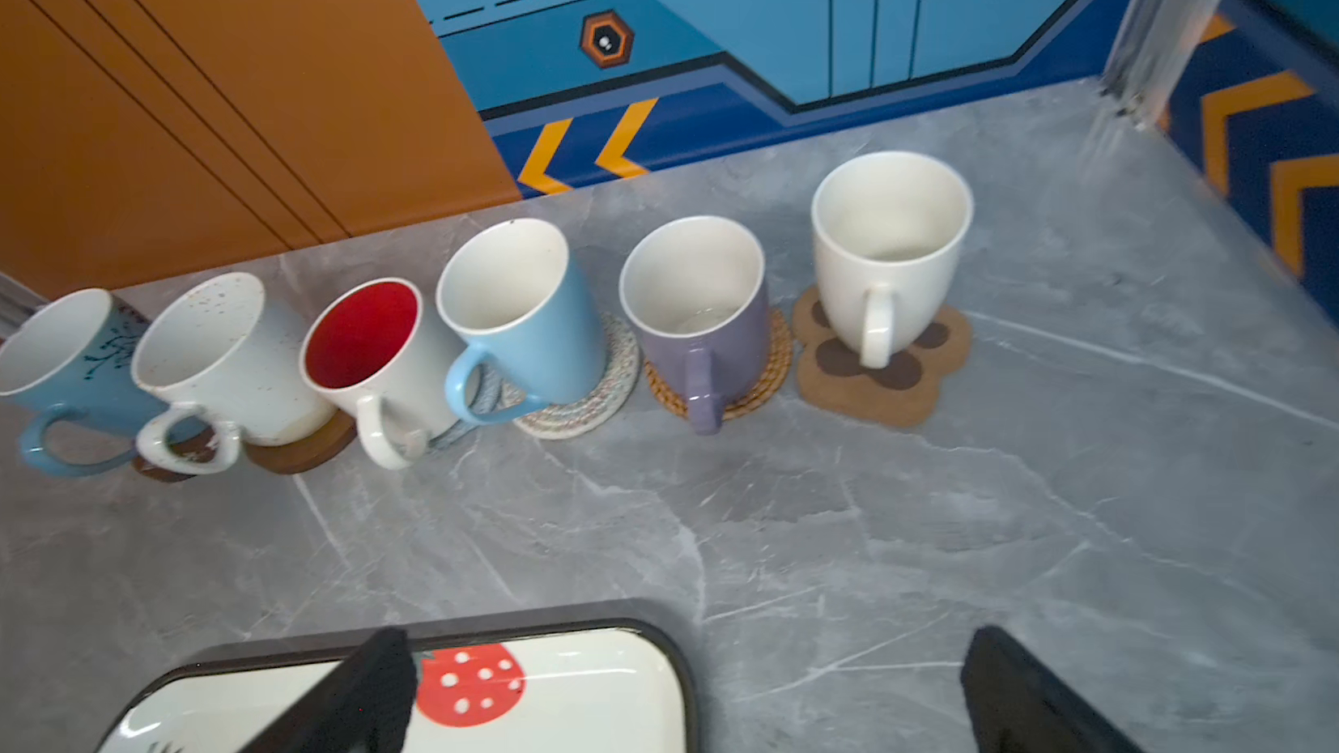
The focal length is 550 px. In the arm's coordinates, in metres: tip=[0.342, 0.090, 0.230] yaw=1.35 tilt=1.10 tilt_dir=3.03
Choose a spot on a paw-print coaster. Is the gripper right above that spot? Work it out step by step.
Paw-print coaster: at (894, 394)
Where the gripper would land: (784, 725)
Offset right in the picture ~ 0.086 m
Offset up in the picture ~ 0.163 m
Picture right, in the arm's axes = (cos(yaw), sin(yaw)) = (cos(1.35), sin(1.35)) = (0.219, 0.976)
Picture up, in the arm's axes = (-sin(yaw), cos(yaw)) = (-0.976, 0.219)
Move = offset right * picture right + offset up * picture up = 0.086 * (0.219, 0.976) + 0.163 * (-0.976, 0.219) = (-0.140, 0.120) m
Goal = tip + move = (0.342, 0.090) + (-0.140, 0.120) = (0.202, 0.210) m
Length of the move = sqrt((-0.140)**2 + 0.120**2) = 0.184 m
Lined up (within 0.02 m)? 0.184 >= 0.02, so no
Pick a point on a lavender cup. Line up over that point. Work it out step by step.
Lavender cup: at (690, 287)
Where the gripper would land: (784, 725)
Offset right in the picture ~ -0.038 m
Offset up in the picture ~ 0.232 m
Picture right, in the arm's axes = (cos(yaw), sin(yaw)) = (cos(1.35), sin(1.35)) = (0.219, 0.976)
Picture up, in the arm's axes = (-sin(yaw), cos(yaw)) = (-0.976, 0.219)
Move = offset right * picture right + offset up * picture up = -0.038 * (0.219, 0.976) + 0.232 * (-0.976, 0.219) = (-0.235, 0.014) m
Goal = tip + move = (0.342, 0.090) + (-0.235, 0.014) = (0.107, 0.104) m
Length of the move = sqrt((-0.235)**2 + 0.014**2) = 0.235 m
Lined up already (within 0.02 m)? 0.235 >= 0.02, so no
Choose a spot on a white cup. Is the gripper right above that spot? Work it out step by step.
White cup: at (225, 377)
Where the gripper would land: (784, 725)
Offset right in the picture ~ -0.329 m
Offset up in the picture ~ 0.173 m
Picture right, in the arm's axes = (cos(yaw), sin(yaw)) = (cos(1.35), sin(1.35)) = (0.219, 0.976)
Picture up, in the arm's axes = (-sin(yaw), cos(yaw)) = (-0.976, 0.219)
Move = offset right * picture right + offset up * picture up = -0.329 * (0.219, 0.976) + 0.173 * (-0.976, 0.219) = (-0.241, -0.283) m
Goal = tip + move = (0.342, 0.090) + (-0.241, -0.283) = (0.101, -0.193) m
Length of the move = sqrt((-0.241)**2 + (-0.283)**2) = 0.372 m
Lined up (within 0.02 m)? 0.372 >= 0.02, so no
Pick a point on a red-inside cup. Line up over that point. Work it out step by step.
Red-inside cup: at (360, 333)
Where the gripper would land: (784, 725)
Offset right in the picture ~ -0.270 m
Offset up in the picture ~ 0.217 m
Picture right, in the arm's axes = (cos(yaw), sin(yaw)) = (cos(1.35), sin(1.35)) = (0.219, 0.976)
Picture up, in the arm's axes = (-sin(yaw), cos(yaw)) = (-0.976, 0.219)
Move = offset right * picture right + offset up * picture up = -0.270 * (0.219, 0.976) + 0.217 * (-0.976, 0.219) = (-0.271, -0.216) m
Goal = tip + move = (0.342, 0.090) + (-0.271, -0.216) = (0.071, -0.126) m
Length of the move = sqrt((-0.271)**2 + (-0.216)**2) = 0.347 m
Lined up already (within 0.02 m)? 0.347 >= 0.02, so no
